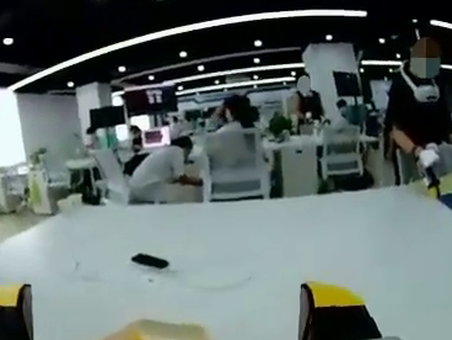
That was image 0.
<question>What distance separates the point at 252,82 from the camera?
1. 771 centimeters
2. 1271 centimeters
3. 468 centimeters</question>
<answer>3</answer>
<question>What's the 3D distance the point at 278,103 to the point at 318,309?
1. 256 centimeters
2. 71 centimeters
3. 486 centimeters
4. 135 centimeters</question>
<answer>3</answer>
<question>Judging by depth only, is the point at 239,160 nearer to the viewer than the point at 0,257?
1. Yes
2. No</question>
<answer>2</answer>
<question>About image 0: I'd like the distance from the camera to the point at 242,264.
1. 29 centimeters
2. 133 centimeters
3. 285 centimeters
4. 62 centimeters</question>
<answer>4</answer>
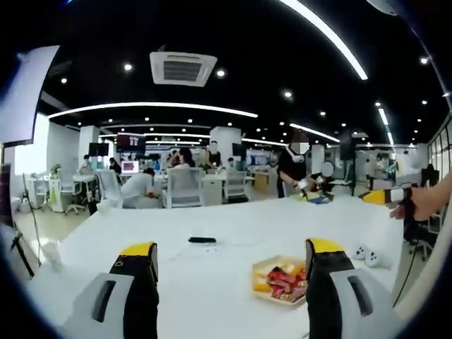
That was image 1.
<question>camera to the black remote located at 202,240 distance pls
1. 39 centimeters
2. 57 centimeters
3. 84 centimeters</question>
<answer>2</answer>
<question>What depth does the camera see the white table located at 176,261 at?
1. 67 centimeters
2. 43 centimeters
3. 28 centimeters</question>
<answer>2</answer>
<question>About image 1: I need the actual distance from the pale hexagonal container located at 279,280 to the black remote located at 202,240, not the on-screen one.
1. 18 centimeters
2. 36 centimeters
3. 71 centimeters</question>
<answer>2</answer>
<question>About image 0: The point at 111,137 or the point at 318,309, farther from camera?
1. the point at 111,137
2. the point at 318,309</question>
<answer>1</answer>
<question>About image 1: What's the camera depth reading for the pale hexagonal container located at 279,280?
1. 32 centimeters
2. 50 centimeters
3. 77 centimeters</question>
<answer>1</answer>
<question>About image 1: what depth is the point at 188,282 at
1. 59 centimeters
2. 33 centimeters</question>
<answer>2</answer>
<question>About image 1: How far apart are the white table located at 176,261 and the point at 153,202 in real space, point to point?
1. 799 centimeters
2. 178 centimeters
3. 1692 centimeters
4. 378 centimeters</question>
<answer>2</answer>
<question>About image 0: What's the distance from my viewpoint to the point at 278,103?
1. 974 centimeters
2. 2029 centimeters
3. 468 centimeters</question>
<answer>3</answer>
